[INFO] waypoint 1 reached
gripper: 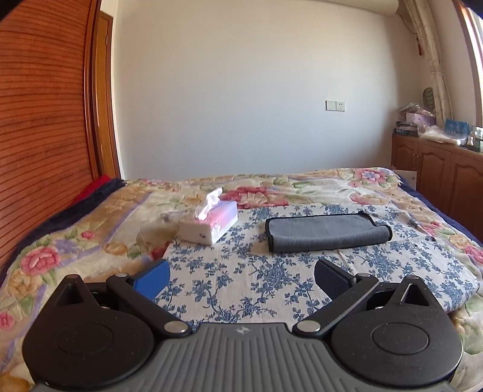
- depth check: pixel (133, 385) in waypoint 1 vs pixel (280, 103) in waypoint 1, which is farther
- pixel (280, 103) in waypoint 1
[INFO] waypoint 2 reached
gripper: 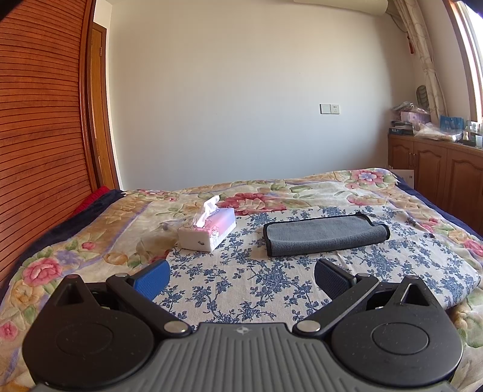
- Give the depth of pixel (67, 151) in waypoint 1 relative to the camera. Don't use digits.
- sixty-nine centimetres
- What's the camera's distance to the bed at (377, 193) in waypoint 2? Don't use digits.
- eighty-six centimetres
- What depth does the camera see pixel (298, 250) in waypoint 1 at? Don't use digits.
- forty-six centimetres
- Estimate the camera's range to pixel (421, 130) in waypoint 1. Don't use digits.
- one hundred twenty-nine centimetres
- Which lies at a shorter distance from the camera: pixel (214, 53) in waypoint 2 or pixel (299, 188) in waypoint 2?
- pixel (299, 188) in waypoint 2
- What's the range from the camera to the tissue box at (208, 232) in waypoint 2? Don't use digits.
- fifty-one centimetres
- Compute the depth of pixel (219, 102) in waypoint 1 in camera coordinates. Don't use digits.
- one hundred sixty-eight centimetres
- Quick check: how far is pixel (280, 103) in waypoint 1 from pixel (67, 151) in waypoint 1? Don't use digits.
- one hundred fifty-four centimetres
